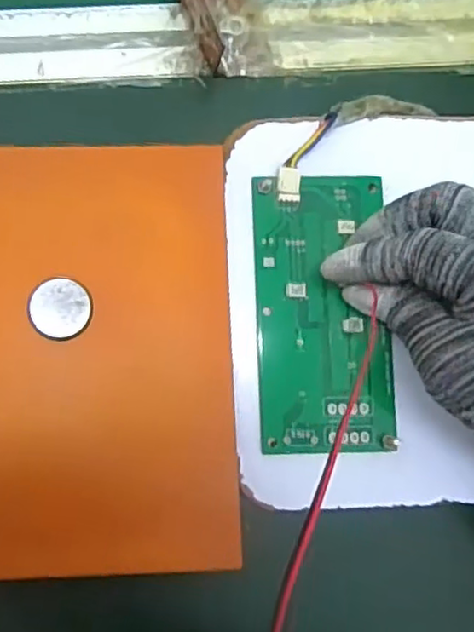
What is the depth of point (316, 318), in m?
0.300
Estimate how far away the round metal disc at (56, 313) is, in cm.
29.3
